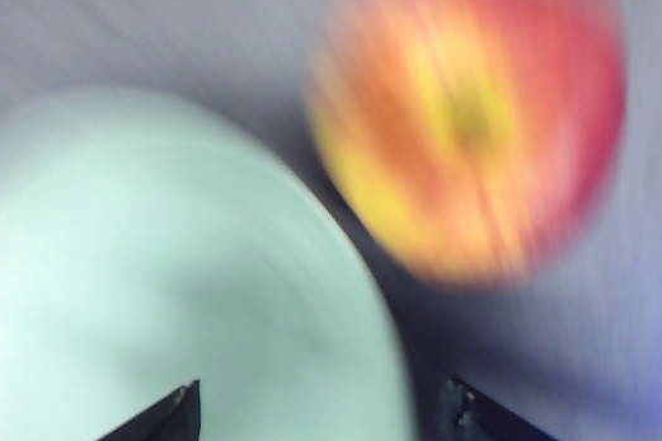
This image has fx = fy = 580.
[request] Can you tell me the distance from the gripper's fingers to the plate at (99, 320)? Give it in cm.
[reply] 12.5 centimeters
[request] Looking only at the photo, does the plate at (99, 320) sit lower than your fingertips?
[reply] no
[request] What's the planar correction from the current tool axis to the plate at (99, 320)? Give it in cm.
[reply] 8.6 centimeters to the left; 2.1 centimeters down
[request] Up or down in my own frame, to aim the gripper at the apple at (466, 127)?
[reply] up
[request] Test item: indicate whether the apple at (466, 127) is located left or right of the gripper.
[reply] right
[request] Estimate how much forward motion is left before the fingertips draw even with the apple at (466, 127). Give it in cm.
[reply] 1.1 centimeters
